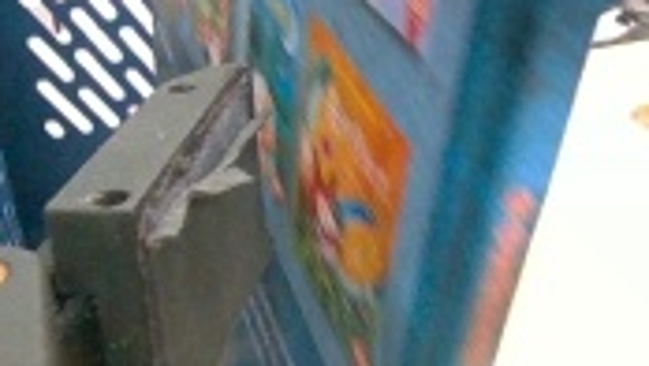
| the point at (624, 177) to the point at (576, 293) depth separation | 6cm. |
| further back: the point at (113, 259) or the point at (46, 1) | The point at (46, 1). |
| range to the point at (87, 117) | 34cm. |
